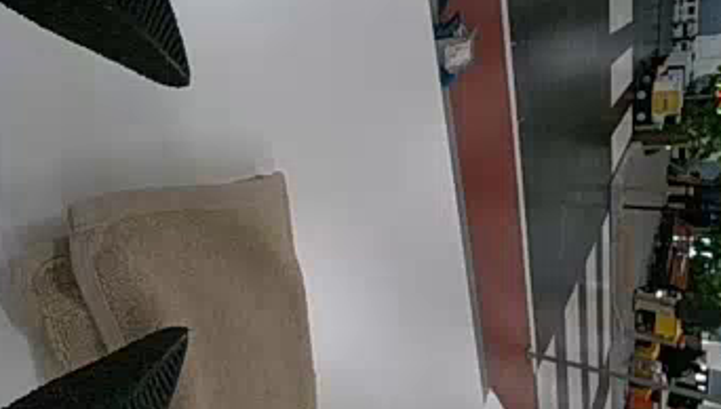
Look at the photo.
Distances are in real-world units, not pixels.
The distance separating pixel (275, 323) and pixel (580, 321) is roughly 5.479 m.
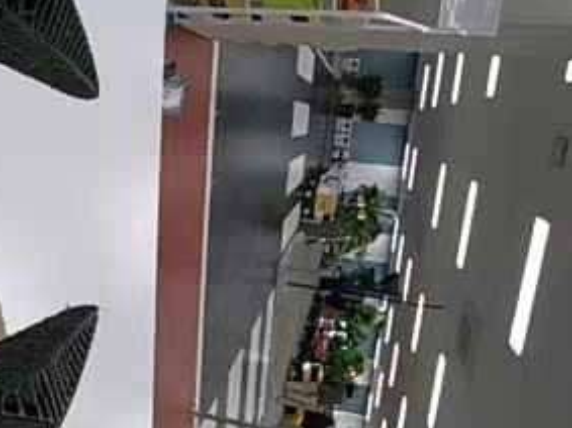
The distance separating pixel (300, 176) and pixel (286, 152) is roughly 1.937 m.
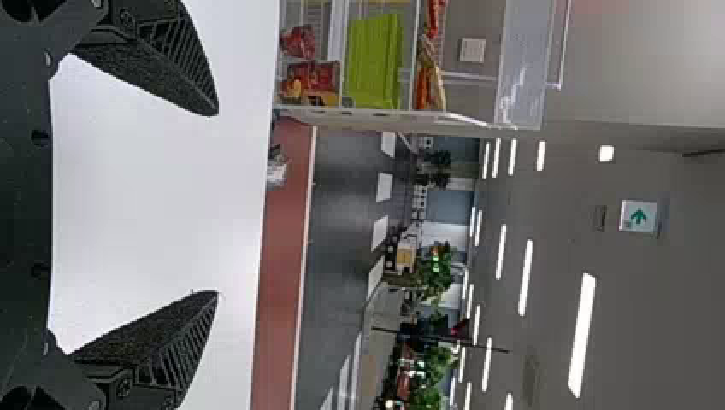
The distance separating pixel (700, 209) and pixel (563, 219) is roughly 2.545 m.
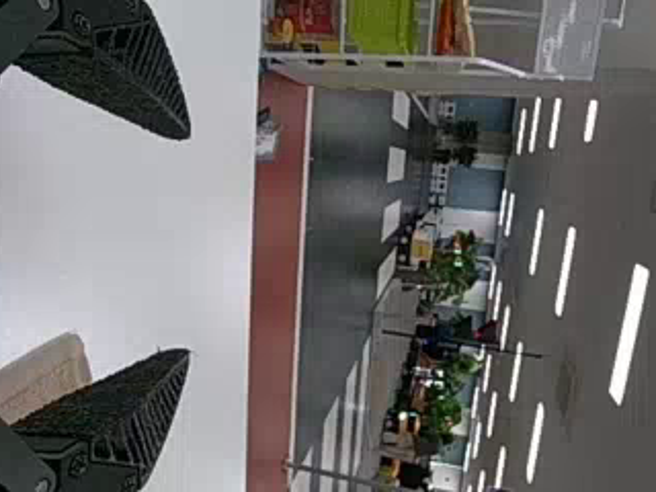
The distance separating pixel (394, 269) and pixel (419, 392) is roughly 3.913 m.
